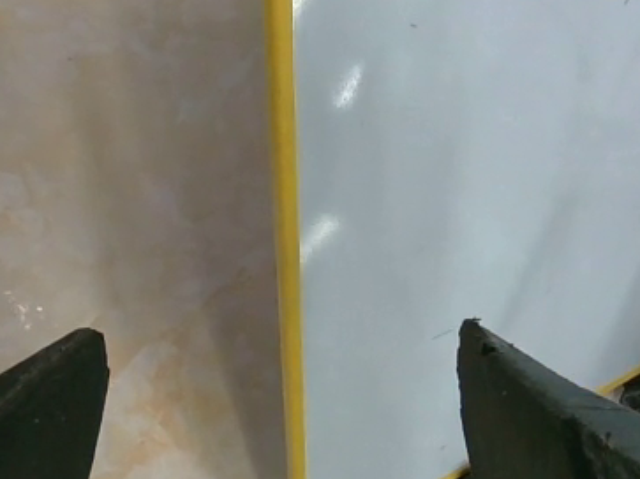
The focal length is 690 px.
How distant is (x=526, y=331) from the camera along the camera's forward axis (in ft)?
1.021

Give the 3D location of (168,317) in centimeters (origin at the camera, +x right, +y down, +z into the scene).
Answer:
(-7.0, 3.6, 31.1)

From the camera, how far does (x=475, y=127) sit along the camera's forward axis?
0.742 ft

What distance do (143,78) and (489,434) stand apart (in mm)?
246

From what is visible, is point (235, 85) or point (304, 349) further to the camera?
point (235, 85)

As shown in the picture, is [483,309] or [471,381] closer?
[471,381]

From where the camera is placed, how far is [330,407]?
0.847ft

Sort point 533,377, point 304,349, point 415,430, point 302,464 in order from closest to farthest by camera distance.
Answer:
point 533,377, point 304,349, point 302,464, point 415,430

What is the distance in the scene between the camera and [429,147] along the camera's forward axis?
8.61 inches

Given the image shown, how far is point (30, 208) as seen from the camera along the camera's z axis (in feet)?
0.940

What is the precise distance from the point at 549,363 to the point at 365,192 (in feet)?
0.570

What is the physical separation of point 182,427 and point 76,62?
171 mm

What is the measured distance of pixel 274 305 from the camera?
1.100ft

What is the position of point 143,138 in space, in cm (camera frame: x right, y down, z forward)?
(-8.1, -4.6, 31.2)

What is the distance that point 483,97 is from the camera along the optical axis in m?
0.221

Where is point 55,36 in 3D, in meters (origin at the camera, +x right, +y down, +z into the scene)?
(-0.117, -0.090, 0.297)

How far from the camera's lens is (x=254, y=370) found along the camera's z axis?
32.8cm

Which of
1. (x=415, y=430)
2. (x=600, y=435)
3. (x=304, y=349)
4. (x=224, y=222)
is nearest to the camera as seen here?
(x=600, y=435)

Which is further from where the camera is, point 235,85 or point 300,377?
point 235,85

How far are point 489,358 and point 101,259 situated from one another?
21.6 centimetres

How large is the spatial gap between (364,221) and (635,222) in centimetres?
16.2

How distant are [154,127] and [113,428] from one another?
0.449ft

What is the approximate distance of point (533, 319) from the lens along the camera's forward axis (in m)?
0.309
